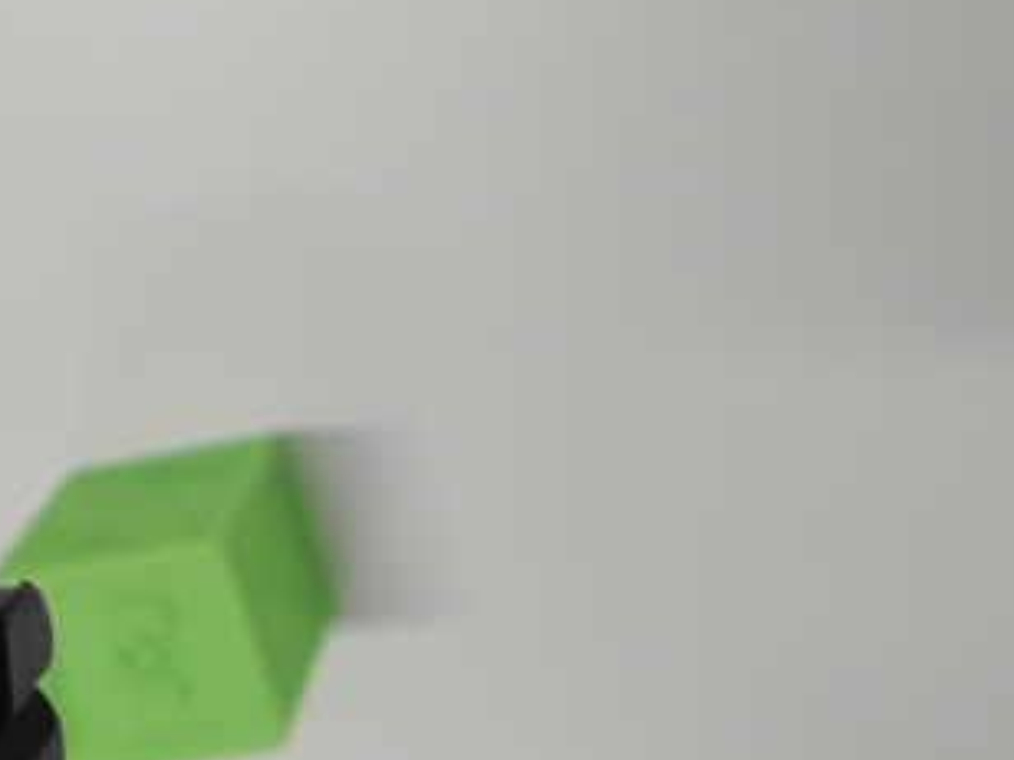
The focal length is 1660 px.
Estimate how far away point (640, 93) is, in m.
0.39
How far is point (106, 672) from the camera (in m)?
0.38
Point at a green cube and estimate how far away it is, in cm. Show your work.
Position in the image: (179, 574)
Edges: (140, 462), (195, 756)
Apparent size = √((195 - 140)² + (756 - 462)²) = 299 px
Actual size ≈ 7.3 cm
Depth = focal length × actual size / apparent size = 1660 × 7.3 / 299 = 40.5 cm
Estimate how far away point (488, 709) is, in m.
0.45
